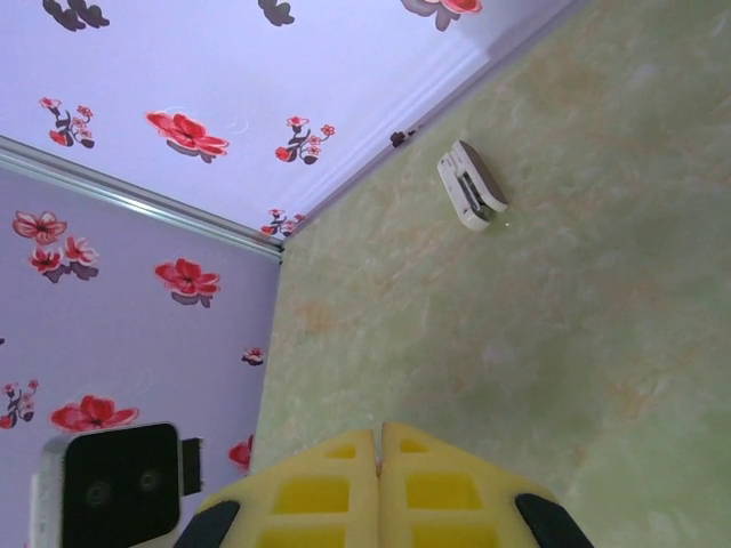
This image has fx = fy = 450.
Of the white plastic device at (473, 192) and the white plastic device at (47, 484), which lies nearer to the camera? white plastic device at (47, 484)
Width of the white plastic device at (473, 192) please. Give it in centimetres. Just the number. 4.5
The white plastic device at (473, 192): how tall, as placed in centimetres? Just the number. 3.0
